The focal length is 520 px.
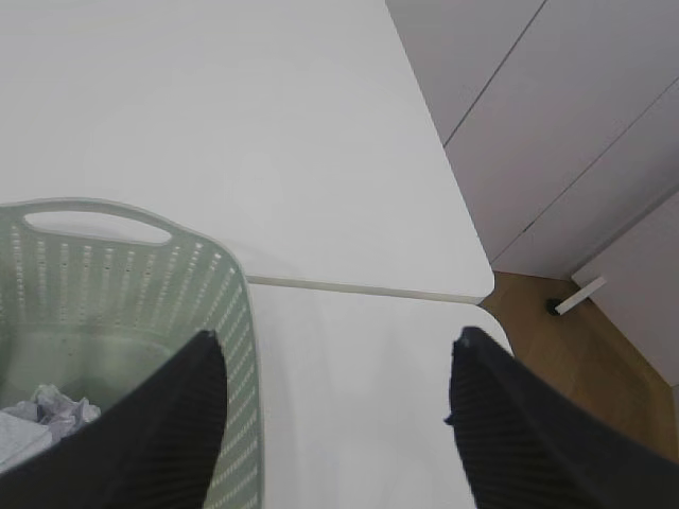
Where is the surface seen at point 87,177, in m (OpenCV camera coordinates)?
(-0.191, -0.043, 0.393)

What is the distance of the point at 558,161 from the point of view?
121.1cm

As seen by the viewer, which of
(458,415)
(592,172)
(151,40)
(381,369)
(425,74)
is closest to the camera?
(458,415)

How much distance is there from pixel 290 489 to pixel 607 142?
3.733 feet

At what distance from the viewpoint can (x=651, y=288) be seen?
1.46 metres

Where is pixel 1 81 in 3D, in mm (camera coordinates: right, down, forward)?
(-274, -123, 422)

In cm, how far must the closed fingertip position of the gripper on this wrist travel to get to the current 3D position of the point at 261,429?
12.5

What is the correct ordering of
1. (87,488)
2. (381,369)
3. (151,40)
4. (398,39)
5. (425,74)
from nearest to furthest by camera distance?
(87,488) < (381,369) < (151,40) < (398,39) < (425,74)

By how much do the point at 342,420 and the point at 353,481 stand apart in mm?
38

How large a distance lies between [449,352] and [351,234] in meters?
0.13

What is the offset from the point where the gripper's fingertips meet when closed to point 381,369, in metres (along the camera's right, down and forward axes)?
(0.030, 0.073, 0.257)

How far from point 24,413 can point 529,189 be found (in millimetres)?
1216

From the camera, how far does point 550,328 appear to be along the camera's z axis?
1507 millimetres

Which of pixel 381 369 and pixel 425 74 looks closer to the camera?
pixel 381 369

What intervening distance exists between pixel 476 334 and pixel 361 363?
0.27 metres

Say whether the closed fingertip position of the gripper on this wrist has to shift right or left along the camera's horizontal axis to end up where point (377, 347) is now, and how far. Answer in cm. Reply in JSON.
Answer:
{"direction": "right", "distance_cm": 2.8}

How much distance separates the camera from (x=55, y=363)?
298 mm

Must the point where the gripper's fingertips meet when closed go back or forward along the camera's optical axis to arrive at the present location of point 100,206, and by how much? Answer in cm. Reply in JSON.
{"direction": "forward", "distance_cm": 13.6}

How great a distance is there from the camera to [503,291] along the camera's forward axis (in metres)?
1.53

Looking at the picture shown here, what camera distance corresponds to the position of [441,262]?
18.60 inches

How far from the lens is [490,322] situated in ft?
1.48

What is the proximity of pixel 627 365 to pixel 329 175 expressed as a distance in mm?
1404

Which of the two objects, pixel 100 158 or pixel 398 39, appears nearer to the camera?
pixel 100 158

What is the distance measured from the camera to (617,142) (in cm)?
118.9

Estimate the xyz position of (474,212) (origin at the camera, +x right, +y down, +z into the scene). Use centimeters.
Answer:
(33.7, -5.5, 132.0)

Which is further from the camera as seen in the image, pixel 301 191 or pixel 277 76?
pixel 277 76

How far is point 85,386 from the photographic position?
0.30 m
